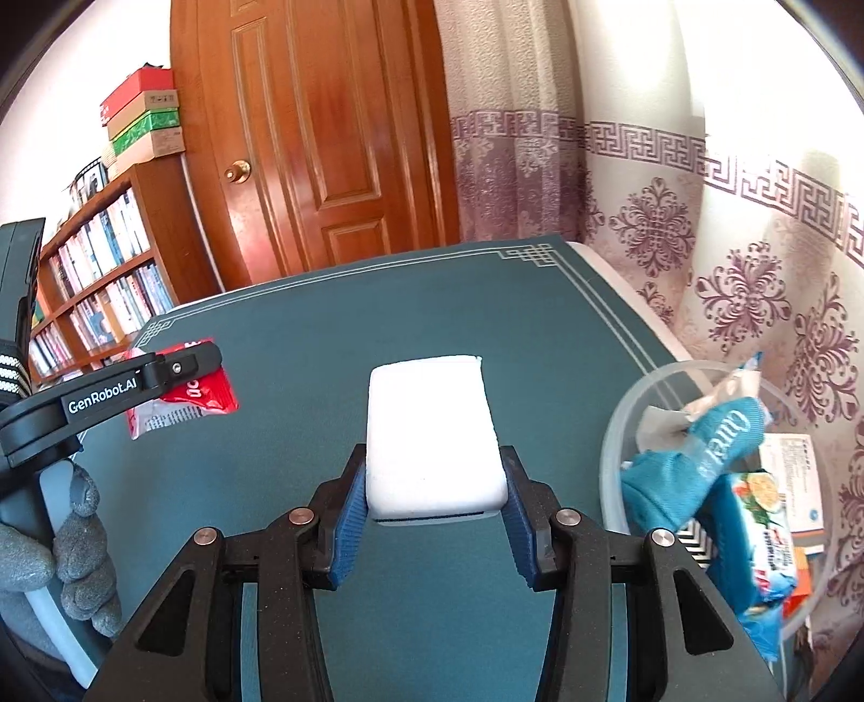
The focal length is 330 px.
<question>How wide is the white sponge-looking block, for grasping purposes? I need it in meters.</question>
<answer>0.044 m</answer>
